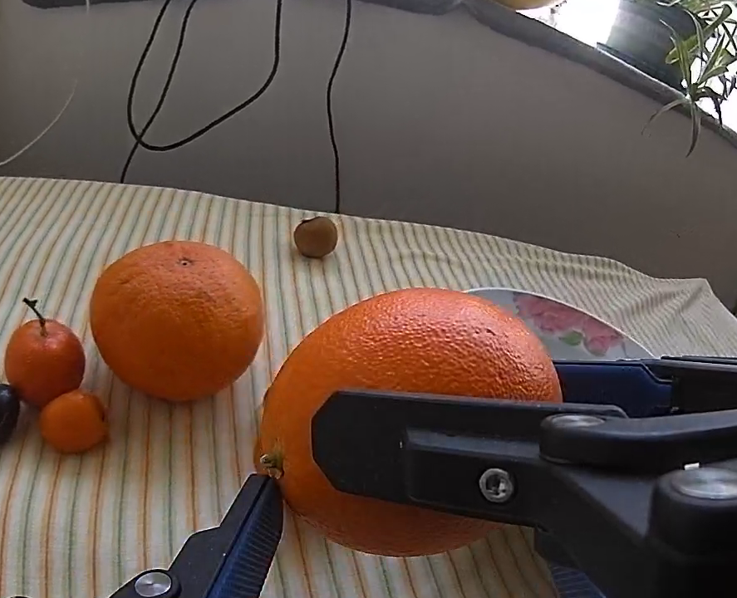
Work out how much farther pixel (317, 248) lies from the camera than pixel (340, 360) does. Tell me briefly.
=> Around 21.1 centimetres deeper.
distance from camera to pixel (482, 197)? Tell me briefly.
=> It's 55.6 centimetres away.
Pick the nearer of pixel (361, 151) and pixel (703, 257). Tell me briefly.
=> Pretty sure it's pixel (361, 151).
